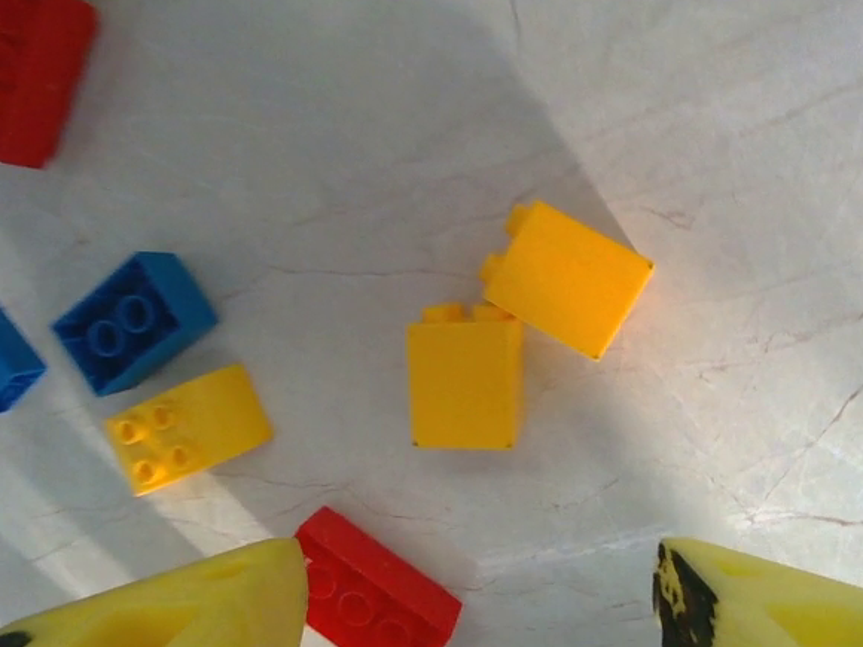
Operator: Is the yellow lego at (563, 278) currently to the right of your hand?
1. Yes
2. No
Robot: 1
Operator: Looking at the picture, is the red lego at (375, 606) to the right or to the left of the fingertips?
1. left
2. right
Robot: 1
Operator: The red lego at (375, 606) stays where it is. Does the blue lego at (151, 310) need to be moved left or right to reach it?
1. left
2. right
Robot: 2
